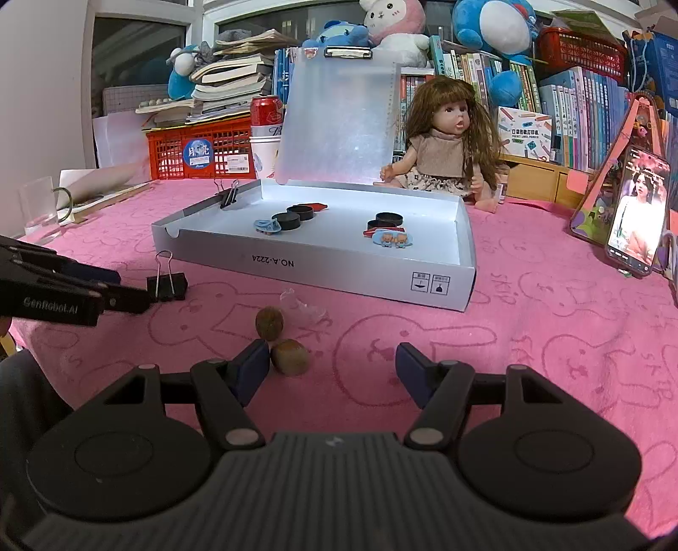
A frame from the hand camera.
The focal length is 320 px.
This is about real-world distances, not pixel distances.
What distance separates pixel (357, 410) from pixel (198, 179)? Tell me briefly.
=> 72.8 centimetres
depth check: pixel (412, 18) vs pixel (198, 179), which is farther
Tell me briefly.
=> It's pixel (198, 179).
In this picture, how far from the camera is pixel (151, 293)? Tell me briefly.
=> Maybe 21.7 centimetres.
From this vantage point, how far off is pixel (128, 383)? Tell me briefly.
=> 7.1 centimetres.
Tell me the distance from the camera to pixel (447, 329). Tell me briefly.
=> The depth is 20.0 centimetres.
Say which is nearer to the lens: pixel (357, 410) or pixel (304, 148). Tell me briefly.
=> Pixel (357, 410).
Pixel (447, 329) is how far from pixel (151, 293)? Tell me briefly.
=> Straight line: 22.0 centimetres.
